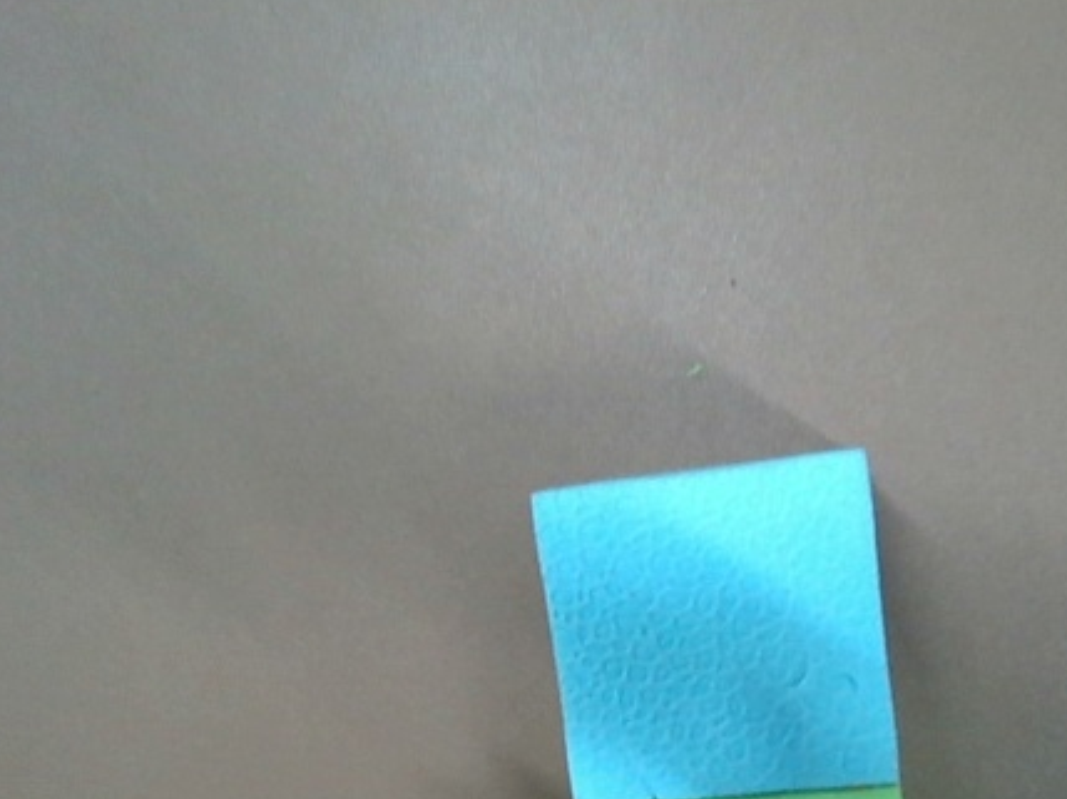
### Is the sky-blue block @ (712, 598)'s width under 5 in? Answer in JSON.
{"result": true}

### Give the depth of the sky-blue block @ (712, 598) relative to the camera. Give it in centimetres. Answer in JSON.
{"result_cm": 17.0}

